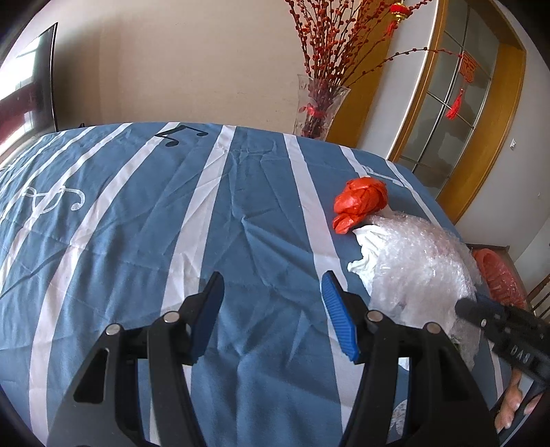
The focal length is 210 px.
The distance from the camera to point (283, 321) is 0.150 m.
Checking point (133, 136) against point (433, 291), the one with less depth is point (433, 291).
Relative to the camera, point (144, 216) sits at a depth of 0.196 m.
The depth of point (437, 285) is 0.146 m.
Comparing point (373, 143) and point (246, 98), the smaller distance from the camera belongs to point (246, 98).
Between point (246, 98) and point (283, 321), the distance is 0.789 m.
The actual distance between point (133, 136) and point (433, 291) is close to 0.523 m.
